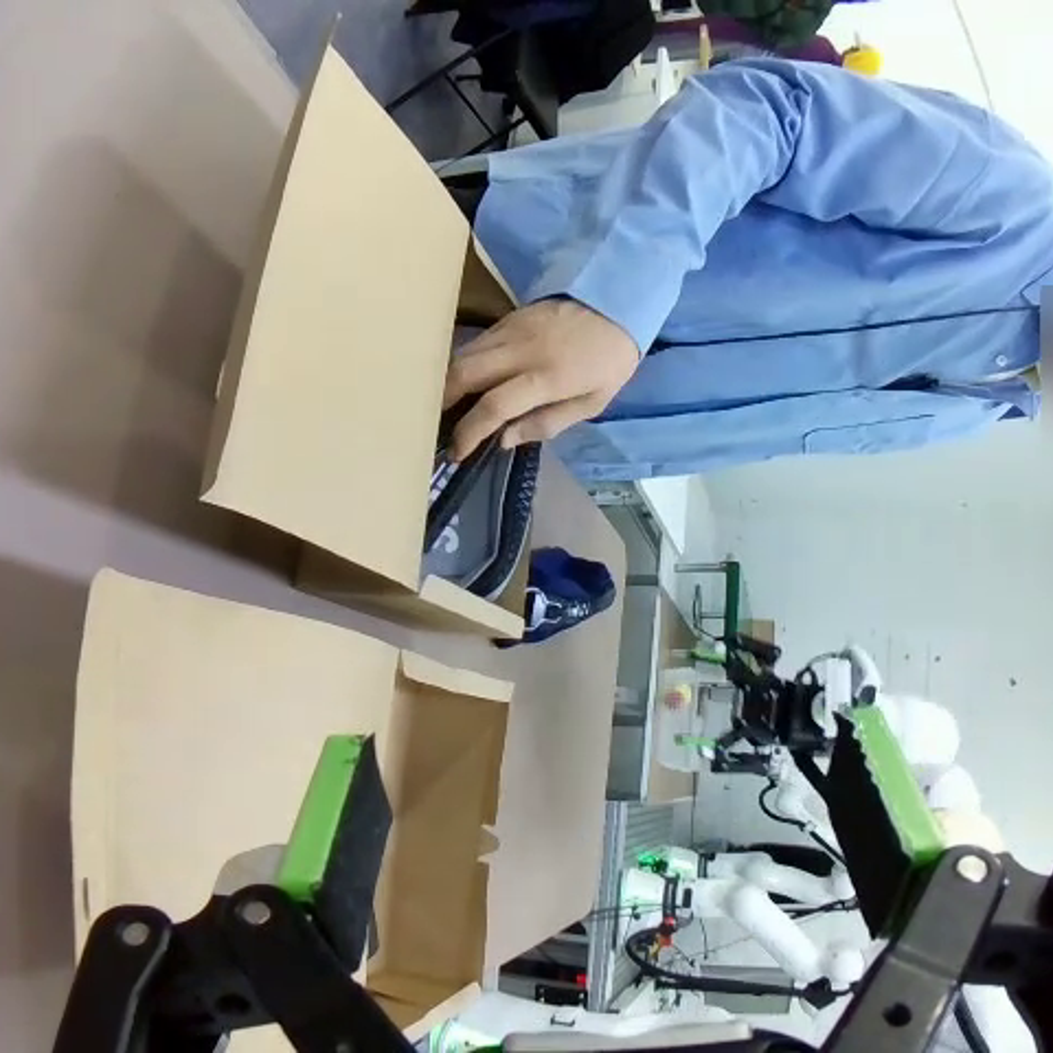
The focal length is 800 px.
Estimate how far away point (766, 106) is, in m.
0.558
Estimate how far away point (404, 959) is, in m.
0.544
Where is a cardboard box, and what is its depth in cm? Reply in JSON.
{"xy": [365, 273], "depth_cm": 37.8}
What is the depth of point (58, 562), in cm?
29.8
